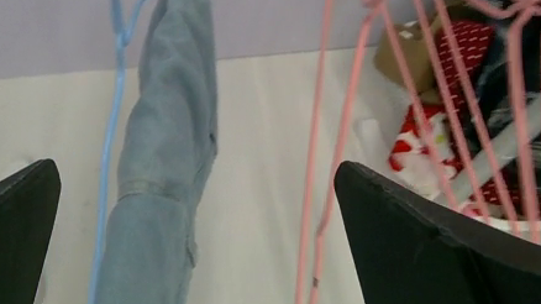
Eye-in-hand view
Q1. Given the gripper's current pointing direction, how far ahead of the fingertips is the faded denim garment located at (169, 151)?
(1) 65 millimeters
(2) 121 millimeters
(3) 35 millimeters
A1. (2)

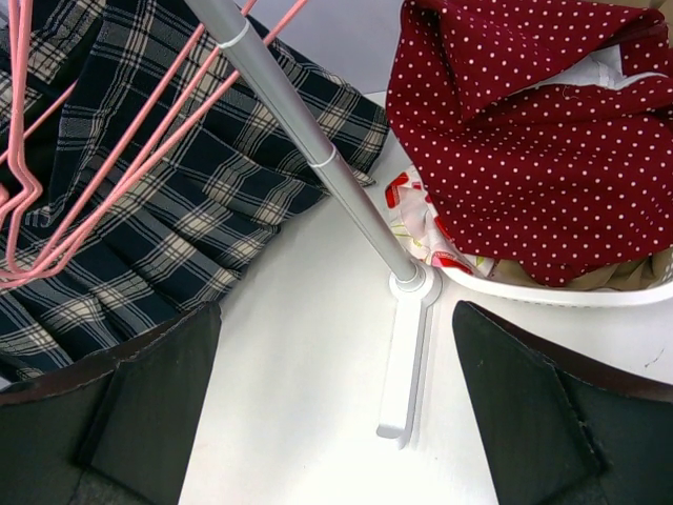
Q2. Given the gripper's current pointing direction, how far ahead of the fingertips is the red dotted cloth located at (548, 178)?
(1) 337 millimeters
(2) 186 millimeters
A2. (2)

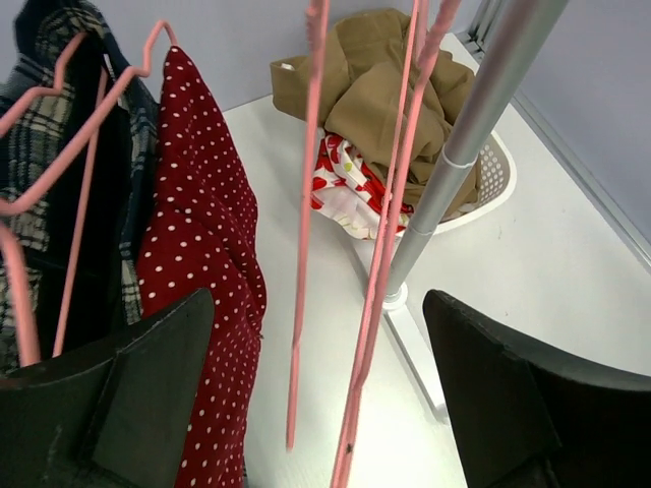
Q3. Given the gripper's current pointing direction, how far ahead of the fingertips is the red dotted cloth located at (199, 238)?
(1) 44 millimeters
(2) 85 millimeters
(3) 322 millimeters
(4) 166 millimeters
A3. (2)

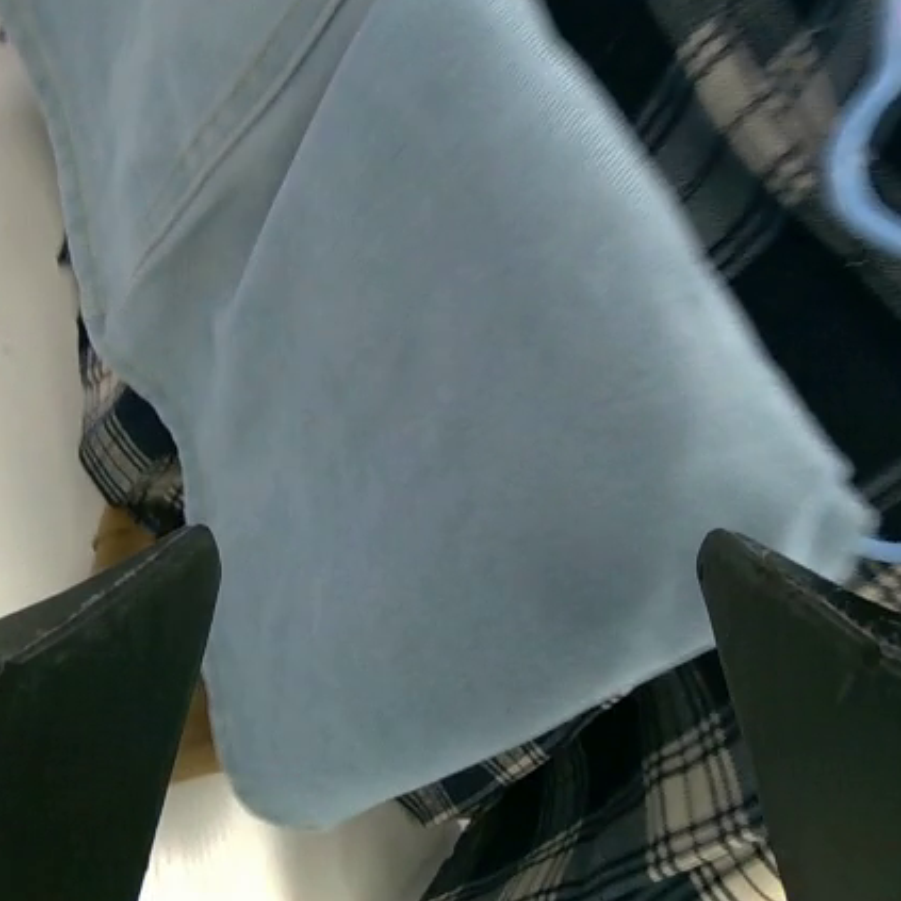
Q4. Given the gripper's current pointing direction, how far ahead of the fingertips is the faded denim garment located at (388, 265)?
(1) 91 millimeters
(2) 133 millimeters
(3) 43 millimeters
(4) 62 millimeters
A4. (1)

